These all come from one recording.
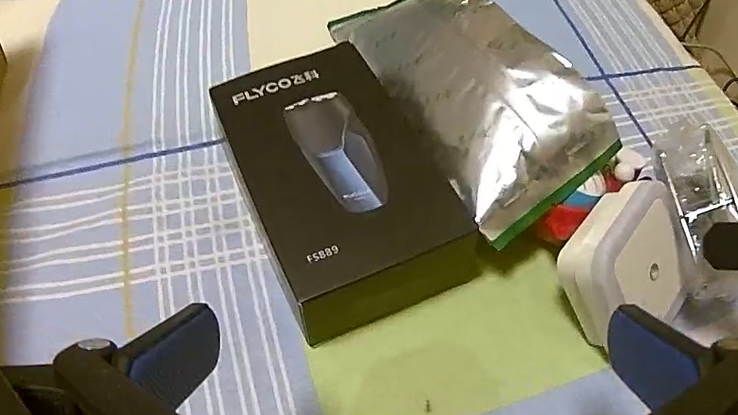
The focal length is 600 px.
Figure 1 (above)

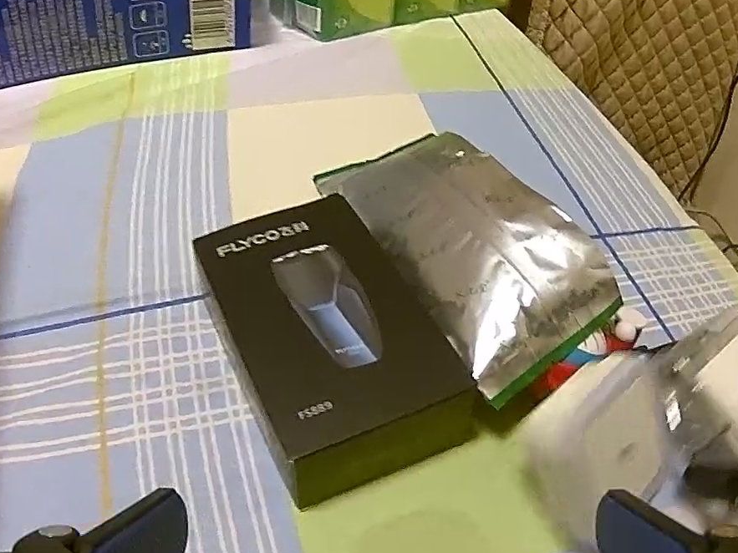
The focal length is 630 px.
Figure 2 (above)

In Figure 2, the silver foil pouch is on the right.
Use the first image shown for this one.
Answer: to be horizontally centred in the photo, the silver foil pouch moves left.
